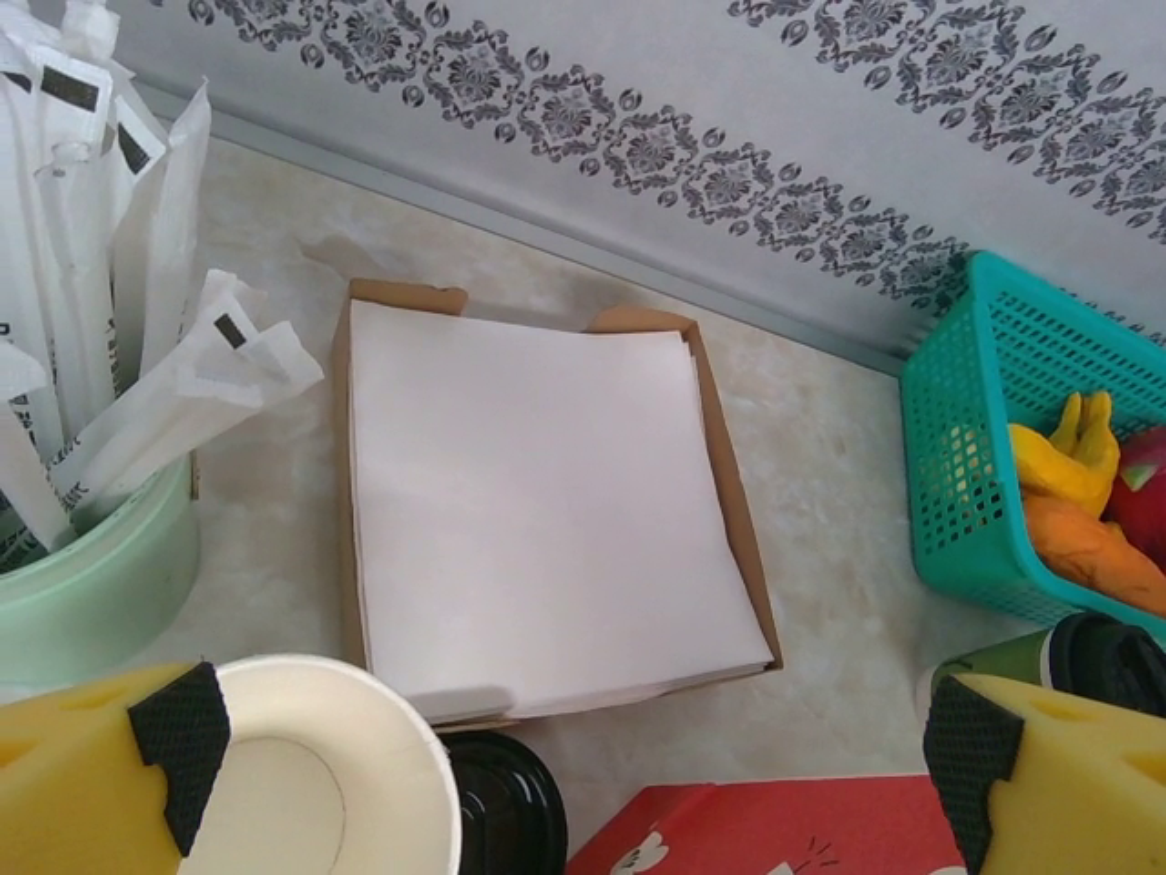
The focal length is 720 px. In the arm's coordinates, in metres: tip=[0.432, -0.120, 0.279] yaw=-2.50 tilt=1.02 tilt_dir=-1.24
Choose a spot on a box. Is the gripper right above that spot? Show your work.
Box: pixel (622, 319)
Going straight down, the gripper lands at: (319, 777)
Offset right in the picture ~ 0.132 m
Offset up in the picture ~ 0.251 m
Picture right, in the arm's axes = (cos(yaw), sin(yaw)) = (cos(-2.50), sin(-2.50)) = (-0.801, -0.598)
Picture up, in the arm's axes = (-sin(yaw), cos(yaw)) = (0.598, -0.801)
Move = offset right * picture right + offset up * picture up = 0.132 * (-0.801, -0.598) + 0.251 * (0.598, -0.801) = (0.044, -0.280) m
Target = tip + move = (0.432, -0.120) + (0.044, -0.280) = (0.476, -0.400) m
Distance to move = sqrt(0.044**2 + (-0.280)**2) = 0.283 m
Lined up (within 0.02 m)? 0.283 >= 0.02, so no
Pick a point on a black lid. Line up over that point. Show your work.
Black lid: pixel (512, 802)
Going straight down, the gripper lands at: (319, 777)
Offset right in the picture ~ 0.085 m
Offset up in the picture ~ -0.006 m
Picture right, in the arm's axes = (cos(yaw), sin(yaw)) = (cos(-2.50), sin(-2.50)) = (-0.801, -0.598)
Picture up, in the arm's axes = (-sin(yaw), cos(yaw)) = (0.598, -0.801)
Move = offset right * picture right + offset up * picture up = 0.085 * (-0.801, -0.598) + (-0.006) * (0.598, -0.801) = (-0.072, -0.046) m
Target = tip + move = (0.432, -0.120) + (-0.072, -0.046) = (0.360, -0.166) m
Distance to move = sqrt((-0.072)**2 + (-0.046)**2) = 0.085 m
Lined up before moving (within 0.02 m)? 0.085 >= 0.02, so no
